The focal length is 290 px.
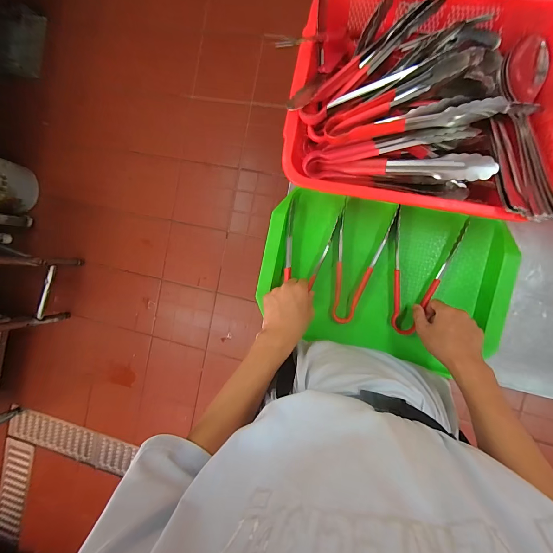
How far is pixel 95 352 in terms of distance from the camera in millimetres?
1513

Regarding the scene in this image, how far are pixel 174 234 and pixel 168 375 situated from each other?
716mm

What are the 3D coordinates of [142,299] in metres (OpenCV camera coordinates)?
(-0.676, 0.118, 1.476)

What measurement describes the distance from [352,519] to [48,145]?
6.068 feet

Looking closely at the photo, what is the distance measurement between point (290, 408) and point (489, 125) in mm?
514

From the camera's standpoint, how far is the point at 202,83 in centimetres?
140.6

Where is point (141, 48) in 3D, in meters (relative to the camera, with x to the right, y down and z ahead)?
(-0.580, -0.975, 1.253)

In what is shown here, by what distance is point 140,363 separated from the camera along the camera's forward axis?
1.507 metres

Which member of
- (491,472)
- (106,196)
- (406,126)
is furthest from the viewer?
(106,196)

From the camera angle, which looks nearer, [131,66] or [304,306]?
[304,306]

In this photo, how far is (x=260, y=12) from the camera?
136.0 cm

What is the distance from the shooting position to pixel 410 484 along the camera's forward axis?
25.1 cm

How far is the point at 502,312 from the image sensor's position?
1.608 feet

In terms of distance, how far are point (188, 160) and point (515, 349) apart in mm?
1420

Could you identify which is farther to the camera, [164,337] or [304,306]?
[164,337]

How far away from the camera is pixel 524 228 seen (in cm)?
50.1

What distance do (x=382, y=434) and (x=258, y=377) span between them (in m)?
0.177

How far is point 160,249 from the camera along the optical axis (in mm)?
1438

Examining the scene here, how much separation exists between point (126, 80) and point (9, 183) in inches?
29.58

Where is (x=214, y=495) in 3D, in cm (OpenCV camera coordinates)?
(-5.5, 19.5, 26.0)

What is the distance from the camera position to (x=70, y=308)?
1490 mm

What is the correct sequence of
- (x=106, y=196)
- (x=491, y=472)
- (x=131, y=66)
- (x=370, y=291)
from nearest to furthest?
1. (x=491, y=472)
2. (x=370, y=291)
3. (x=131, y=66)
4. (x=106, y=196)
